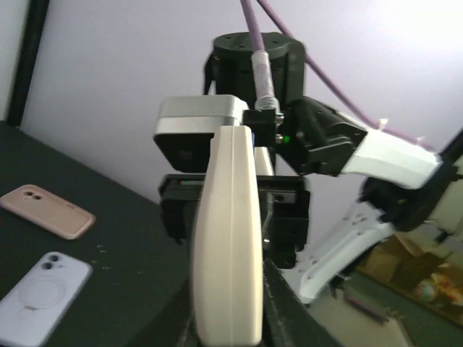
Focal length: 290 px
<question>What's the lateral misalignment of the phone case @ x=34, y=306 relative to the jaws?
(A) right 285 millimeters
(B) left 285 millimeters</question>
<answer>(B)</answer>
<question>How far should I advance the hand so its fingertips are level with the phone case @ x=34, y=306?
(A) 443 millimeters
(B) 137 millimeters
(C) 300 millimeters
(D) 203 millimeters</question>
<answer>(D)</answer>
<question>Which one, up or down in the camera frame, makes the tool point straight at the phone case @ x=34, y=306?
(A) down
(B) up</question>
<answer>(A)</answer>
